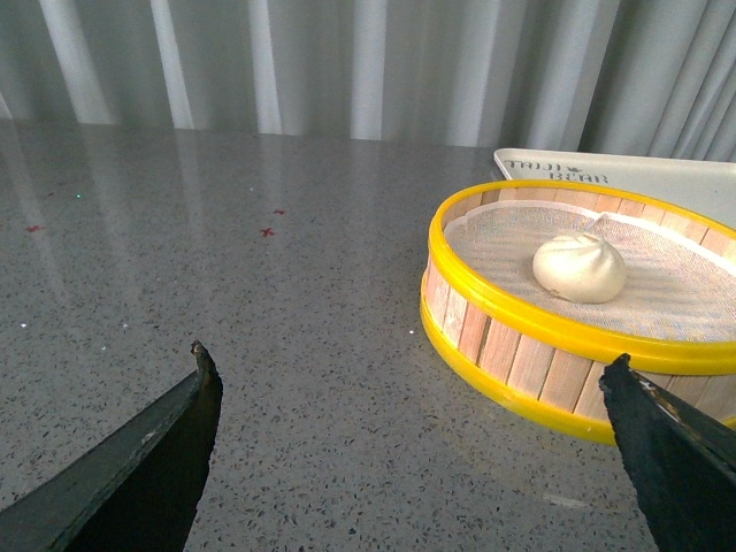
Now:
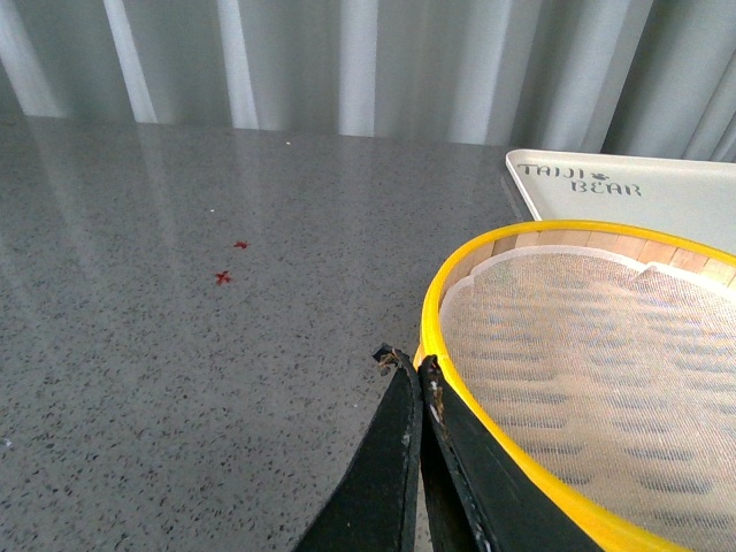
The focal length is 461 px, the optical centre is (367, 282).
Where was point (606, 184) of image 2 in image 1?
[579, 175]
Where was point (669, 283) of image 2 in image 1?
[618, 227]
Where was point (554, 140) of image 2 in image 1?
[536, 143]
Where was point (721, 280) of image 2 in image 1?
[655, 220]
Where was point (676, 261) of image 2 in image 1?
[622, 210]
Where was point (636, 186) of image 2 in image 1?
[604, 176]
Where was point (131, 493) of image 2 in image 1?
[221, 351]
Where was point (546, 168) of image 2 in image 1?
[529, 163]
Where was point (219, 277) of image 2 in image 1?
[264, 232]
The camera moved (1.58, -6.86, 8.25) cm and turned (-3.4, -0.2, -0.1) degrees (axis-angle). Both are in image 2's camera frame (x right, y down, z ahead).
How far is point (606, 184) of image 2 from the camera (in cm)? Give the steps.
In image 1: (579, 175)
Lens distortion: small
Corrected for the turn = (579, 175) rotated by (3.4, 0.2, 0.1) degrees = (585, 146)
Shift in y = 146 - 184 = -38 px
Pixels from centre = 146 - 282 = -136 px
Depth = (focal length * move down - pixels from centre * move ahead) / shift = (461 * (-6.86) - (-136) * 8.25) / (-38) = (-3162.46 - (-1122)) / (-38) = -2040.46 / (-38) = 53.7 cm
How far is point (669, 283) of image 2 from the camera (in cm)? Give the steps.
In image 1: (618, 227)
Lens distortion: small
Corrected for the turn = (618, 227) rotated by (3.4, 0.2, 0.1) degrees = (622, 199)
Shift in y = 199 - 283 = -84 px
Pixels from centre = 199 - 282 = -83 px
Depth = (focal length * move down - pixels from centre * move ahead) / shift = (461 * (-6.86) - (-83) * 8.25) / (-84) = (-3162.46 - (-684.75)) / (-84) = -2477.71 / (-84) = 29.5 cm
